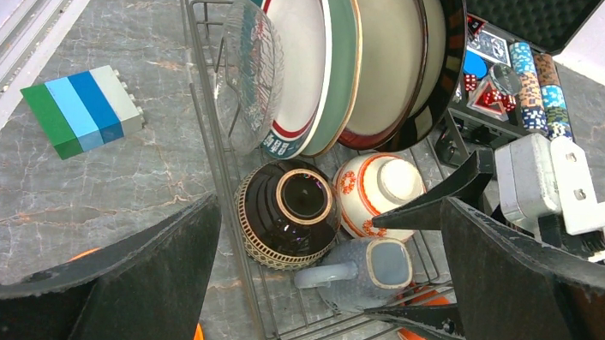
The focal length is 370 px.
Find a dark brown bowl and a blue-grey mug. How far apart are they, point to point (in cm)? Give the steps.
Dark brown bowl: at (284, 196), depth ≈ 32.4 cm
Blue-grey mug: at (362, 273), depth ≈ 30.1 cm
Gap in the image plane ≈ 9.0 cm
Depth gap = 32.4 − 30.1 = 2.3 cm
Total distance = √(gap in the image plane² + depth gap²) = √(9.0² + 2.3²) = 9.3 cm
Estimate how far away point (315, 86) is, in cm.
31.9
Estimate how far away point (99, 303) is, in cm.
7.1
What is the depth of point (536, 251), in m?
0.091
